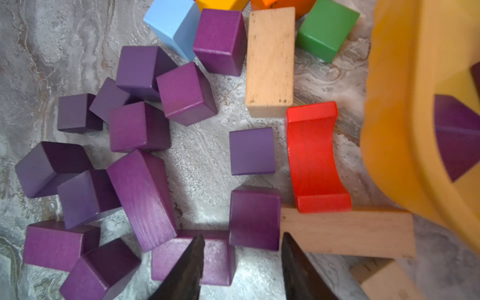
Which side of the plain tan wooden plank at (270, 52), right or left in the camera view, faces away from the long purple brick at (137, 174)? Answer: Right
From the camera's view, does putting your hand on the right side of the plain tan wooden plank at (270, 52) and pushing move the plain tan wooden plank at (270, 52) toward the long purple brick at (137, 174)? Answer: Yes
